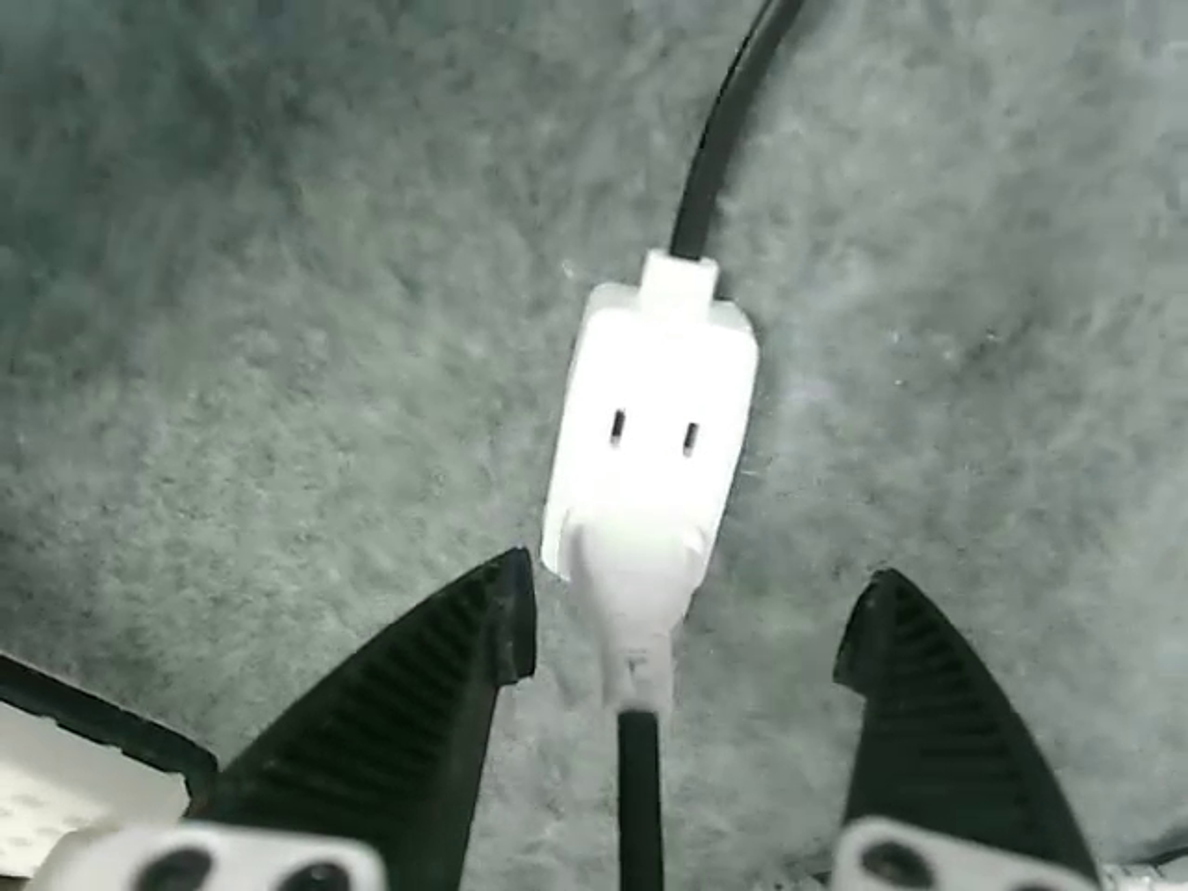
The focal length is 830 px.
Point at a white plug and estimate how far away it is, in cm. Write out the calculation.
Location: (665, 353)
Edges: (554, 463), (725, 495)
Size in the image = √((725 - 554)² + (495 - 463)²) = 174 px
Real size ≈ 2.9 cm
Depth = focal length × real size / size in the image = 830 × 2.9 / 174 = 13.8 cm
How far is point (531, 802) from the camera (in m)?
0.20
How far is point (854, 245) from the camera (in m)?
0.14
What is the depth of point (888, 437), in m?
0.15
